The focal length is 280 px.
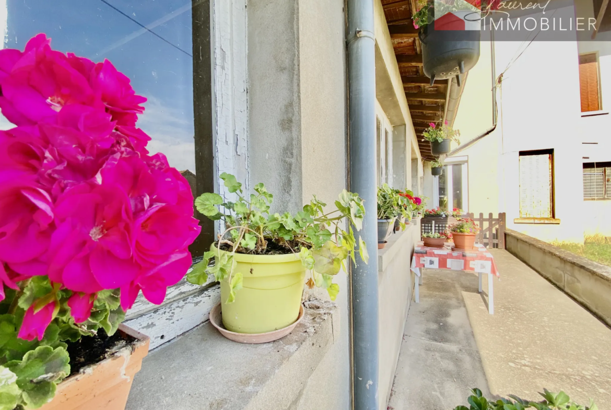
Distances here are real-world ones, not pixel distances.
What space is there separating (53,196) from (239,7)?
92 cm

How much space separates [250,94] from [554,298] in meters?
5.23

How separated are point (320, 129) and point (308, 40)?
288 millimetres

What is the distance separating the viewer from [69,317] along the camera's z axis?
330 mm

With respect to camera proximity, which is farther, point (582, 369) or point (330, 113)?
point (582, 369)

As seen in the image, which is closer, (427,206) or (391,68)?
(391,68)

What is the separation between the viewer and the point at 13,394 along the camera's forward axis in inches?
9.7

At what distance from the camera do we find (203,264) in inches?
22.3

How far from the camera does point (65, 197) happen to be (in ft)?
0.83

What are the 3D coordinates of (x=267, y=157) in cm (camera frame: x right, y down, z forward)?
(-12, -15, 92)

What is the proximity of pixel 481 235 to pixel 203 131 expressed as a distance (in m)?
8.97

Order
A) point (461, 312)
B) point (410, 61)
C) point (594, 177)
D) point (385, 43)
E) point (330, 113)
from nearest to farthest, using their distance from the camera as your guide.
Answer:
point (330, 113), point (385, 43), point (410, 61), point (461, 312), point (594, 177)

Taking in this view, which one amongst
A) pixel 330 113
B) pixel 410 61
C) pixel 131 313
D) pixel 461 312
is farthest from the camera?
pixel 461 312

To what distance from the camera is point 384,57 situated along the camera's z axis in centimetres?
221

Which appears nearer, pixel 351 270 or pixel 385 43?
pixel 351 270

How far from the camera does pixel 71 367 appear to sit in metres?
0.35

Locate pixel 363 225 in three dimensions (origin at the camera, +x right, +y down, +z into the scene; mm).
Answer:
(256, 90, 1262)

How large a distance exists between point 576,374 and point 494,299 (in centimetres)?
174

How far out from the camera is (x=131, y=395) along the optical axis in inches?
19.8

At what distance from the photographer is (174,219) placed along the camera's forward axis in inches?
12.6

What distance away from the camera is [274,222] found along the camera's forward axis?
70cm

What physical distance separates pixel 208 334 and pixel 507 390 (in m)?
2.50

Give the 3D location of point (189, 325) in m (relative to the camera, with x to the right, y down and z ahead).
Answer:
(-0.30, 0.31, 0.74)
